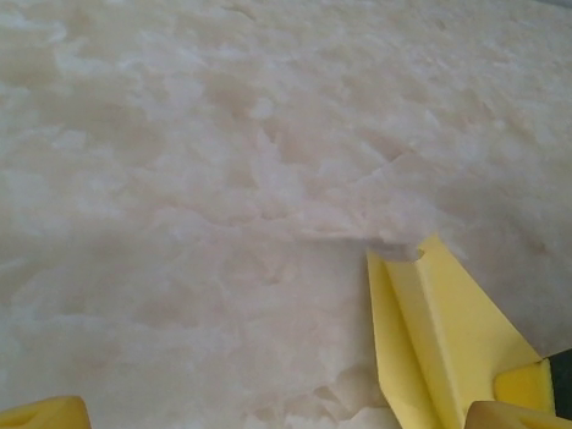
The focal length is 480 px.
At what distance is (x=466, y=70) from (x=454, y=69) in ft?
0.053

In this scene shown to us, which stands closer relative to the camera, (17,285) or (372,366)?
(17,285)

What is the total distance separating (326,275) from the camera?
300mm

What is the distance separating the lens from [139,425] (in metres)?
0.217

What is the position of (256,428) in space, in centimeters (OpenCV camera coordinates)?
(-1.5, 10.8, 23.5)

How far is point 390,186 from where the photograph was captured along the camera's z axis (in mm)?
362

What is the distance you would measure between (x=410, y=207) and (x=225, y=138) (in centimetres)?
14.3

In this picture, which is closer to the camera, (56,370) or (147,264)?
(56,370)

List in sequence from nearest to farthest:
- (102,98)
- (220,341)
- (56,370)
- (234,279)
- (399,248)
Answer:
(56,370) < (220,341) < (234,279) < (102,98) < (399,248)

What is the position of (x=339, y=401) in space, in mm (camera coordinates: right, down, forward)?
(29, 103, 258)

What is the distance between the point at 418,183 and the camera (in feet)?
1.227

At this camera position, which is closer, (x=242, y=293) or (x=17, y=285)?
(x=17, y=285)

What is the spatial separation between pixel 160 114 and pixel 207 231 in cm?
9.1

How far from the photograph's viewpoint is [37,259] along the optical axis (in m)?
0.241

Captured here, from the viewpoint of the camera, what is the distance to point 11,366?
8.32 inches

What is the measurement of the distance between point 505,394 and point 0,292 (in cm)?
26.7

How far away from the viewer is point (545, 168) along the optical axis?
1.467 feet

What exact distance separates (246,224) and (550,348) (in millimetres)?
231

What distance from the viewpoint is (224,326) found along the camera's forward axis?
258 millimetres

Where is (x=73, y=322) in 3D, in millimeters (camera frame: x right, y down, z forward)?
(-105, 53, 232)

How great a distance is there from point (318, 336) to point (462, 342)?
0.264 feet

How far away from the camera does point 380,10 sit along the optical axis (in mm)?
486

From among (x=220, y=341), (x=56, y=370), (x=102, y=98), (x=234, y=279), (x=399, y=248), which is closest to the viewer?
(x=56, y=370)
